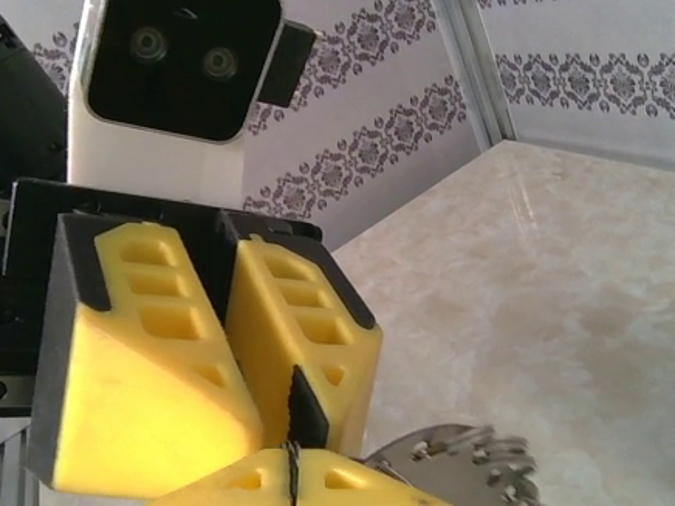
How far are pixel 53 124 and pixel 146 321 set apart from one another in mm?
137

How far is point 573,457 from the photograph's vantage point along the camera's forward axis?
409mm

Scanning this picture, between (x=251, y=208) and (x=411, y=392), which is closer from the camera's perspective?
(x=411, y=392)

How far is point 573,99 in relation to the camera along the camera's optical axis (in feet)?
2.438

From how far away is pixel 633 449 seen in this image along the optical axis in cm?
39.7

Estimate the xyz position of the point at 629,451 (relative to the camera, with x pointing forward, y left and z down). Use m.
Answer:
(0.398, -0.185, 0.126)

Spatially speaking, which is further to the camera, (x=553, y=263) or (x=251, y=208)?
(x=251, y=208)

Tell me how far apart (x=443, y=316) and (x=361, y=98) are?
0.344 metres

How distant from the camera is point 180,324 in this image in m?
0.113

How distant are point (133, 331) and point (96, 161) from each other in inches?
2.80

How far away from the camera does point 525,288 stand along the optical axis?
1.868 ft

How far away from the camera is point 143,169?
6.34 inches

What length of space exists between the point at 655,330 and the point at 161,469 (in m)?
0.458

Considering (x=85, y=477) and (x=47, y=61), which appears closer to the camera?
(x=85, y=477)

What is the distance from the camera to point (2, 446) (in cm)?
70.6

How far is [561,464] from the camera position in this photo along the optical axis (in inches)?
16.07

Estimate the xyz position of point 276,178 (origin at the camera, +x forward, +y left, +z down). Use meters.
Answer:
(0.776, 0.079, -0.095)

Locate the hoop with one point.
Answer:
(486, 463)
